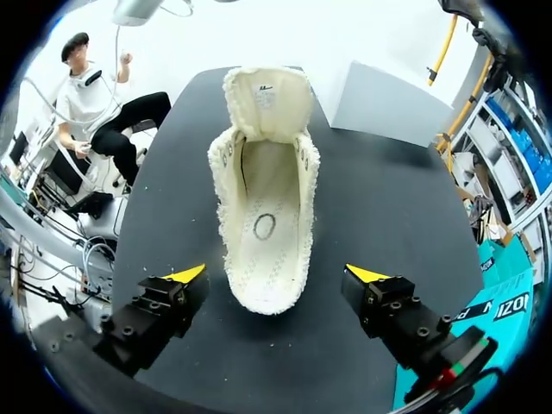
> Estimate the shoe's real width, not how big it looks in the image. Measure in centimeters. Leave out the unit.
7.4
